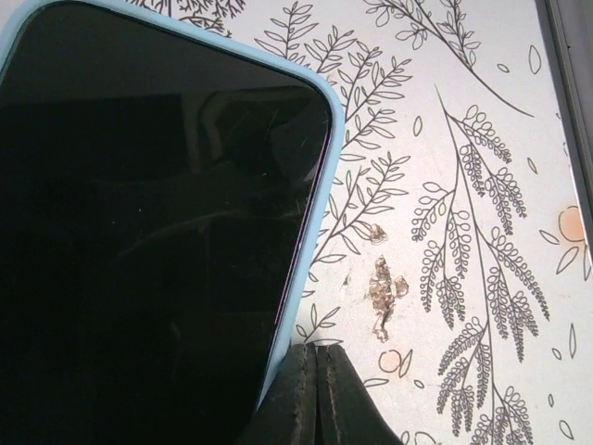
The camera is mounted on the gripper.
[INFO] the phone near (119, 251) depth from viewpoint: 94 mm.
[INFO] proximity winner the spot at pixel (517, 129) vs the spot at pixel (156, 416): The spot at pixel (156, 416).
